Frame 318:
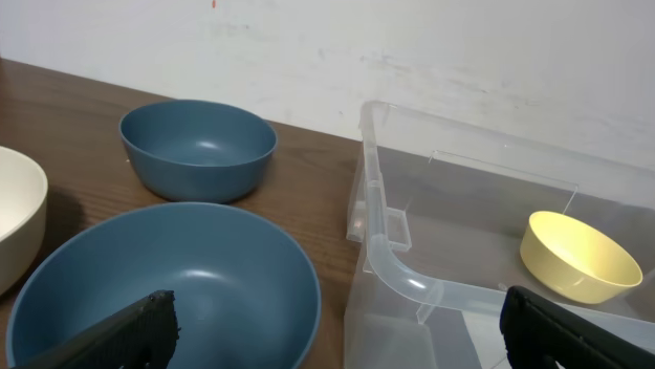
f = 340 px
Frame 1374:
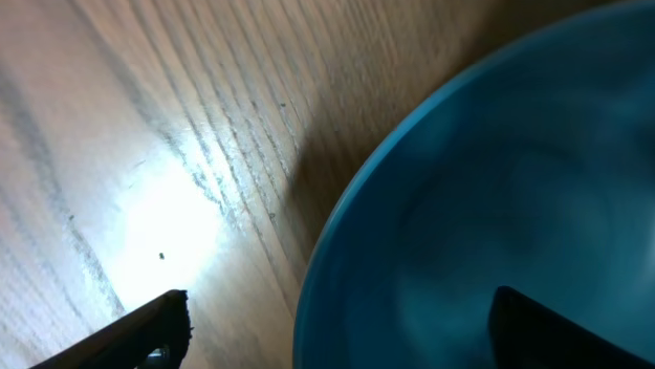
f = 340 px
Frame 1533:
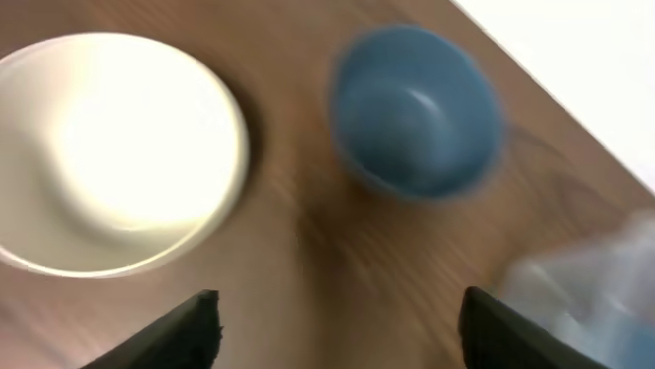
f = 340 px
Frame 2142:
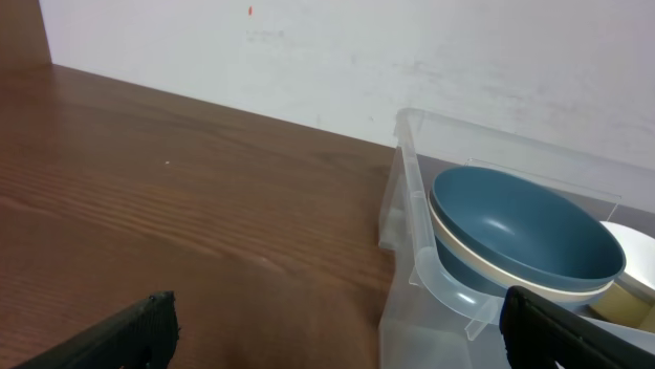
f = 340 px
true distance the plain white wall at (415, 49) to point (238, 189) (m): 0.347
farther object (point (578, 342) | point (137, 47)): point (137, 47)
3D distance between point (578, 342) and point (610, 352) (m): 0.006
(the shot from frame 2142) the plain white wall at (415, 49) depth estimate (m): 0.530
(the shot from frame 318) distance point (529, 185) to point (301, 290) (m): 0.313
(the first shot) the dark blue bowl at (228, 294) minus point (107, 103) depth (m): -0.243
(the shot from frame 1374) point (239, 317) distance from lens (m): 0.157
